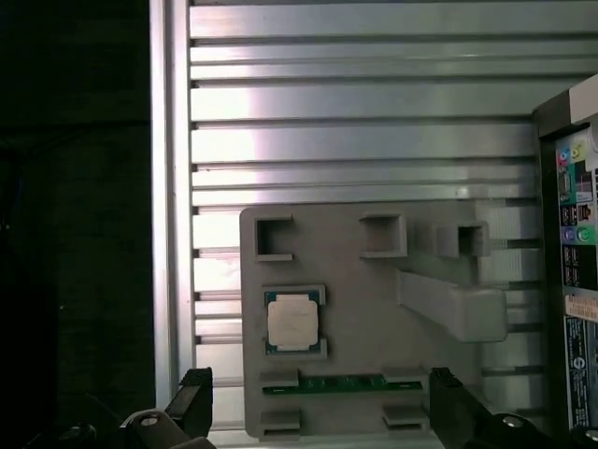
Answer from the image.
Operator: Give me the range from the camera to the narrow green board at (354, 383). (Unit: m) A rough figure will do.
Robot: 0.32 m
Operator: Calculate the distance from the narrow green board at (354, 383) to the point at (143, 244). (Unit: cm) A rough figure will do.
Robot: 101 cm
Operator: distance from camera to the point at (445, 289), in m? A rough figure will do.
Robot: 0.22 m
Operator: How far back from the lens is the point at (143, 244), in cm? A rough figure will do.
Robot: 117 cm
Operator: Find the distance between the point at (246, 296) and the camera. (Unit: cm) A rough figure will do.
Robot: 34 cm
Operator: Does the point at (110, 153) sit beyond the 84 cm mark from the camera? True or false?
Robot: true
